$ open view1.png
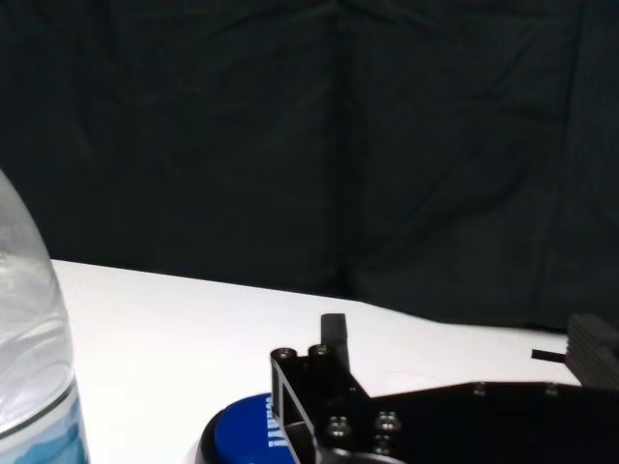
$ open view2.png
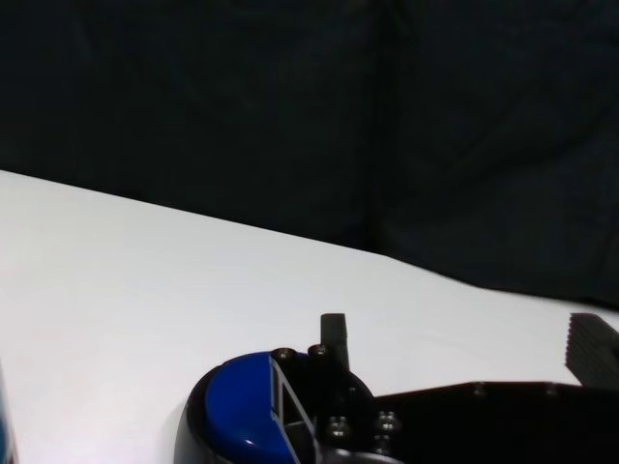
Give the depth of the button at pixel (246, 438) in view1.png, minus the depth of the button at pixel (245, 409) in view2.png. 6.4 centimetres
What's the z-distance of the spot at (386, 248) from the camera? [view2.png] approx. 46.8 centimetres
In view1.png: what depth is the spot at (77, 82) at approx. 51.9 centimetres
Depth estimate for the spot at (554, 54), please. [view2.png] approx. 35.9 centimetres
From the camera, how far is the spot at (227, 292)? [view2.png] approx. 38.9 centimetres
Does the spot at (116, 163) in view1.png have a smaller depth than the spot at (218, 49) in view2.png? nope
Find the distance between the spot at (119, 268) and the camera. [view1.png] approx. 60.1 centimetres
